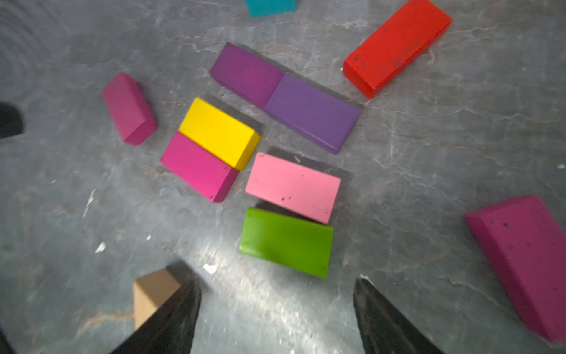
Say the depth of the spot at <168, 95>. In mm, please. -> 188
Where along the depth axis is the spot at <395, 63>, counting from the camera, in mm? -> 127
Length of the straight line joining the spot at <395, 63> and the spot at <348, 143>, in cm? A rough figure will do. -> 5
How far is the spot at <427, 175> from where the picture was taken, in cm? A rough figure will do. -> 13
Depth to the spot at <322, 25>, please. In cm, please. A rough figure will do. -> 16
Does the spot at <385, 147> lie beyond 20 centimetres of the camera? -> nope
